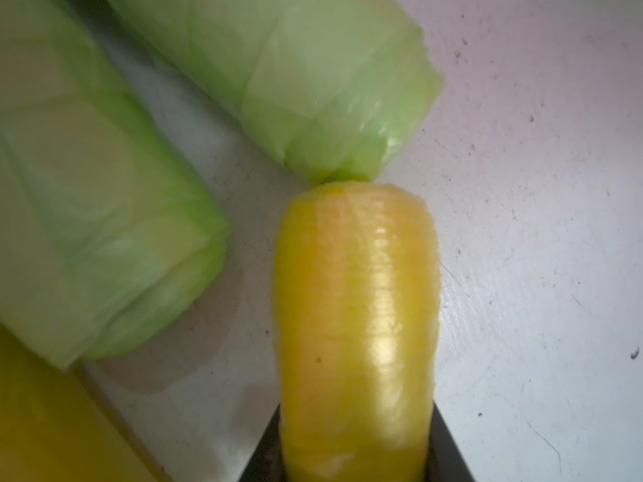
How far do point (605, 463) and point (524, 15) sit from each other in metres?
0.21

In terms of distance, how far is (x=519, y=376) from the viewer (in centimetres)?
13.5

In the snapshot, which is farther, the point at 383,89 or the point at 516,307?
the point at 516,307

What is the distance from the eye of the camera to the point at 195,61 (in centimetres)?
6.9

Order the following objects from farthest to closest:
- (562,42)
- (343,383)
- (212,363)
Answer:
1. (562,42)
2. (212,363)
3. (343,383)

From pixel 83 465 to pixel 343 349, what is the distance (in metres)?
0.07

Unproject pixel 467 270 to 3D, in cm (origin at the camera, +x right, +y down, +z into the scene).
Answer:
(6.4, 1.2, 12.6)

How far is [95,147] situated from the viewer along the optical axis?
0.06 meters

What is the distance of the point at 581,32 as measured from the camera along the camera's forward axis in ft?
0.43

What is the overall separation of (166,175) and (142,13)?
1.28 inches

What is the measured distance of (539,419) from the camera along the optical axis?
139mm

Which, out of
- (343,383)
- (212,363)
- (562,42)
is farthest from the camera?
(562,42)

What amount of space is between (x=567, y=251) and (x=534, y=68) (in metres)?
0.08

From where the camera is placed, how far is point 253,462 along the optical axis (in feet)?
0.23

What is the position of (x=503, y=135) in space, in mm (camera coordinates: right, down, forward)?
(80, -43, 126)

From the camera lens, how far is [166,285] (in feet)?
0.21

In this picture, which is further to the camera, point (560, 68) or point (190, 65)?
point (560, 68)

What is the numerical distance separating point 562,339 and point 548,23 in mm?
138

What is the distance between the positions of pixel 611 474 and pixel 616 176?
14.8cm

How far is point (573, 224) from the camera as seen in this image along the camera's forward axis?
0.14m

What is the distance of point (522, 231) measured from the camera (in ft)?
0.43

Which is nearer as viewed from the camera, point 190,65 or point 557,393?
point 190,65

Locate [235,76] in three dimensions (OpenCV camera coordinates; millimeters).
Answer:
(-18, -34, 68)
